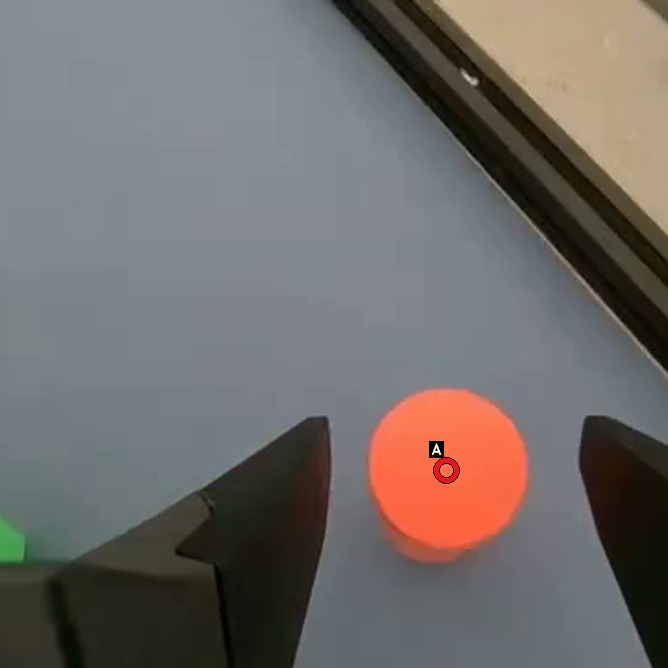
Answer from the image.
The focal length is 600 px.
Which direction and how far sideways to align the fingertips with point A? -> left by 2 mm
